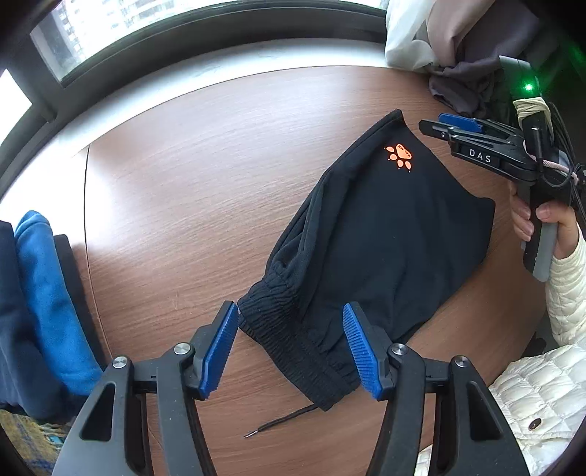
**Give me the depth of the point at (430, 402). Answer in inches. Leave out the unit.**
8.5

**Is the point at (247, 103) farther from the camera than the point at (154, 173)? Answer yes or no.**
Yes.

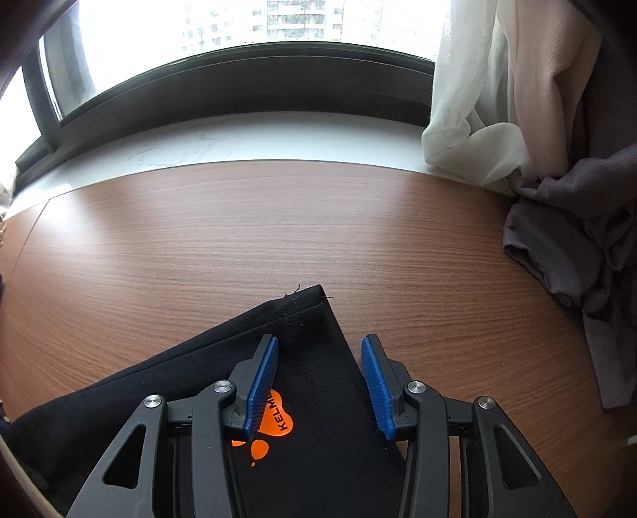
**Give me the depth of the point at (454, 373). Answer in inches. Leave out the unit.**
4.8

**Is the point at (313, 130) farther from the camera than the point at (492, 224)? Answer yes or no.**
Yes.

